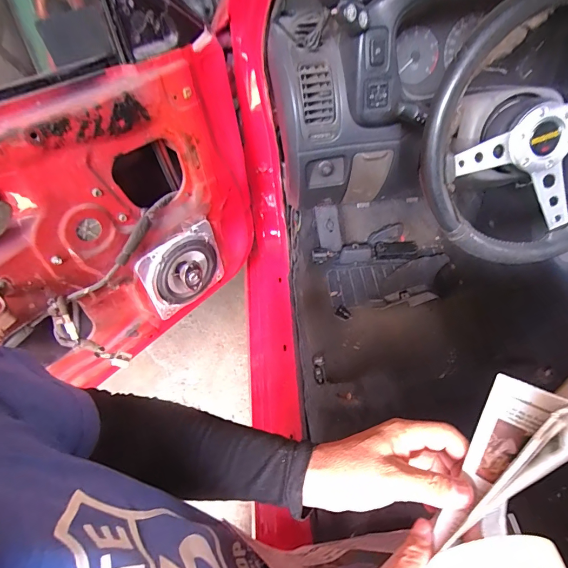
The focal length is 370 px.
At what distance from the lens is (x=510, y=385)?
25.7cm

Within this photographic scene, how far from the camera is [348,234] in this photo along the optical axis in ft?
4.192

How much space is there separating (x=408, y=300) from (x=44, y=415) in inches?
36.98

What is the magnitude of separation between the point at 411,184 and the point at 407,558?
72.6 cm

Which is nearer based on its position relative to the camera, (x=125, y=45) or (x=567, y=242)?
(x=567, y=242)

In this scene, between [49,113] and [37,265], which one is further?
[37,265]

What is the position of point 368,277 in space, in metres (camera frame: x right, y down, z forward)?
(0.273, -0.016, 1.157)

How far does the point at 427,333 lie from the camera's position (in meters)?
0.988

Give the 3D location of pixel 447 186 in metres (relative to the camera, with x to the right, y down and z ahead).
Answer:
(0.226, -0.131, 0.500)

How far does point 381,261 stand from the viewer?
117.1 centimetres

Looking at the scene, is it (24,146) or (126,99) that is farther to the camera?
(126,99)

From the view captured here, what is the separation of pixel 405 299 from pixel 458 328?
0.539ft

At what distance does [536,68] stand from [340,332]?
2.324 ft

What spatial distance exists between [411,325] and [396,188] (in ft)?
1.310

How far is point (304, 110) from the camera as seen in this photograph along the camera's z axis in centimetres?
64.1

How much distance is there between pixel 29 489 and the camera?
0.637 ft

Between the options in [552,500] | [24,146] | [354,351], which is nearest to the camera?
[24,146]

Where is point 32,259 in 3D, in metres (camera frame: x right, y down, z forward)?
(-0.377, -0.034, 0.609)

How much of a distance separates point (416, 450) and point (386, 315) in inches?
30.59

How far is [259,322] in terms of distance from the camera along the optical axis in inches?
40.49

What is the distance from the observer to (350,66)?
0.615 meters

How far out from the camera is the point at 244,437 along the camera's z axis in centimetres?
32.3

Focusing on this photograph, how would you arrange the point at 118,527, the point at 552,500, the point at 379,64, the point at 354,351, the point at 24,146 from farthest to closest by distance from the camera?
the point at 354,351, the point at 552,500, the point at 379,64, the point at 24,146, the point at 118,527
